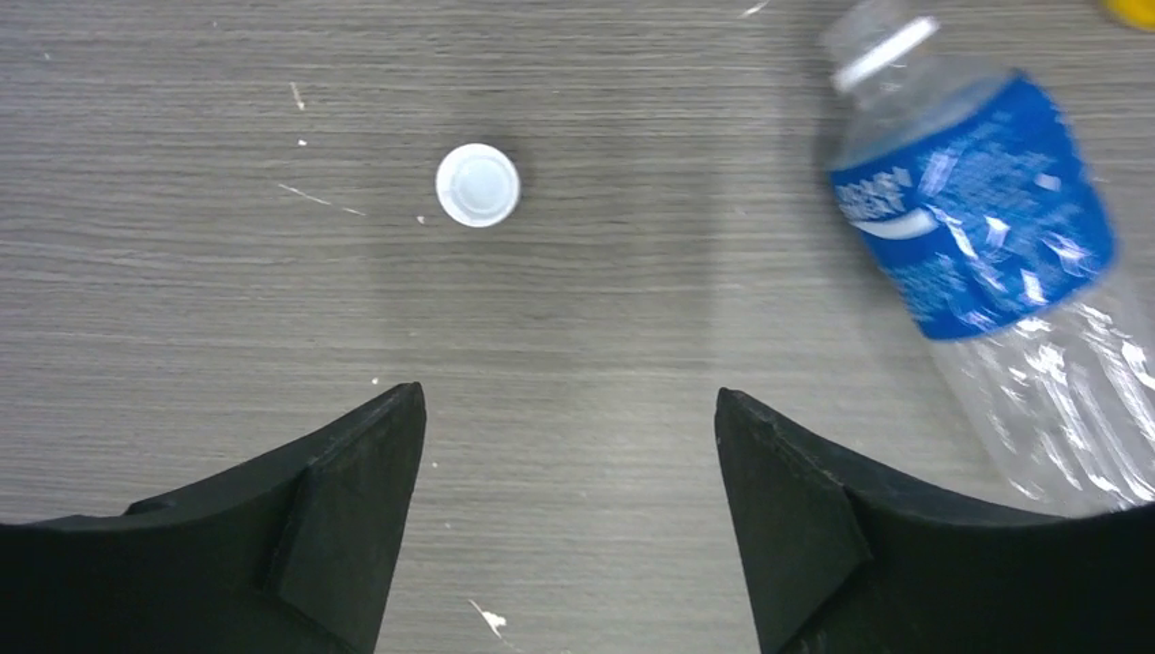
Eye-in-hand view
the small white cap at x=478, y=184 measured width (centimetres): 3.1
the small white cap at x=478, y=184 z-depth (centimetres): 22.2
